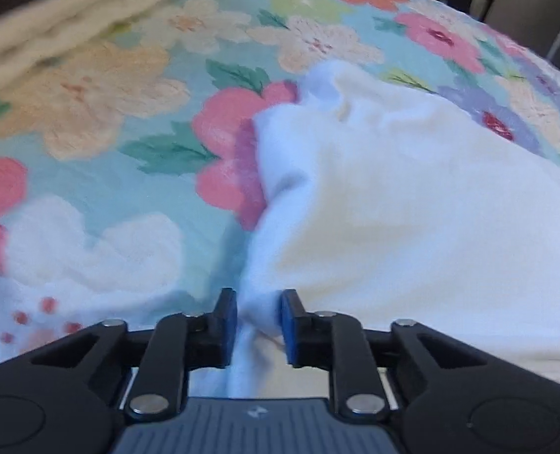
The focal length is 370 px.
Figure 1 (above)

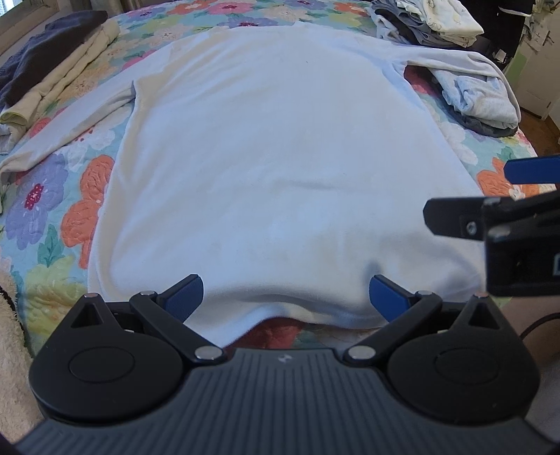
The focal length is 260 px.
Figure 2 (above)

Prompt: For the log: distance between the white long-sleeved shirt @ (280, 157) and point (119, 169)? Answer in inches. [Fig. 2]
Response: 8.1

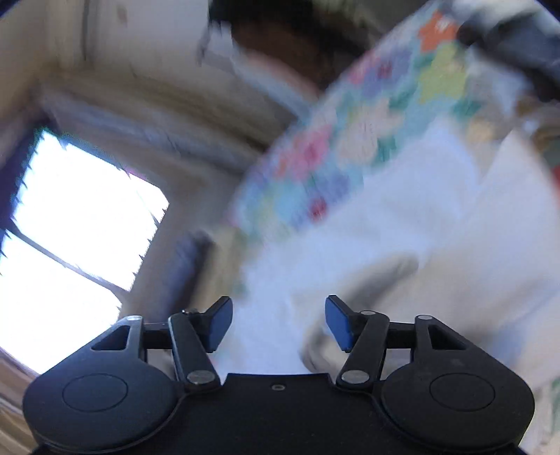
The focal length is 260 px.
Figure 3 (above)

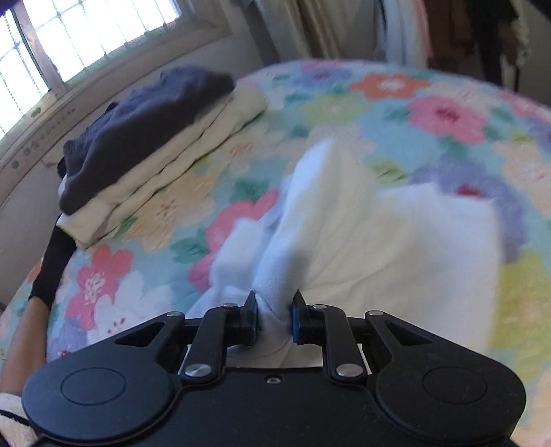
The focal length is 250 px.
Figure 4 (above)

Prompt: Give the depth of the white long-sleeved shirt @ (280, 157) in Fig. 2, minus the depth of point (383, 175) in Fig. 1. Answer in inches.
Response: 2.5

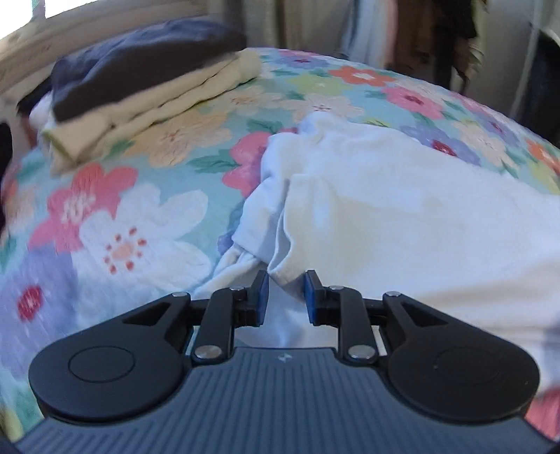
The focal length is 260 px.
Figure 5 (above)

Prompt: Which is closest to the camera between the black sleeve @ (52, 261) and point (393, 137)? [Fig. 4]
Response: point (393, 137)

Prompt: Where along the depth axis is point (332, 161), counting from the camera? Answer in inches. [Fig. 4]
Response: 6.0

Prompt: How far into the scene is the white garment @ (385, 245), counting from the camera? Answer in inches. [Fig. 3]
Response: 10.3

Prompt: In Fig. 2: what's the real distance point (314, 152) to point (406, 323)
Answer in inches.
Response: 10.5

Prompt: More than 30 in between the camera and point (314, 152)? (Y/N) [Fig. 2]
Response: N

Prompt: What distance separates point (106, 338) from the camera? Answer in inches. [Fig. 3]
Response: 2.7

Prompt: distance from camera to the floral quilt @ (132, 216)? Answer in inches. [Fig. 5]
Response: 9.8

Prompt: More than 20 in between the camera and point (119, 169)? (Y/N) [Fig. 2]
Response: N

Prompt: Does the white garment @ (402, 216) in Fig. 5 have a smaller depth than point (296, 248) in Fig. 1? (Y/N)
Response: N

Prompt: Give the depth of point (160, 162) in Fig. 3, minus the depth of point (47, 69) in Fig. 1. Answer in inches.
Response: 47.8

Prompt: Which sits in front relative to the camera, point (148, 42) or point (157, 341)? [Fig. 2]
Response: point (157, 341)

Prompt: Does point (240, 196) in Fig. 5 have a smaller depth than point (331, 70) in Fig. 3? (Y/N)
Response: Y

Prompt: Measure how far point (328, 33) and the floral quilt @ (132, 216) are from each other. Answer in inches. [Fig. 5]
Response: 57.2

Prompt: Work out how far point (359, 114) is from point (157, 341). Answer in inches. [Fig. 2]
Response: 15.0

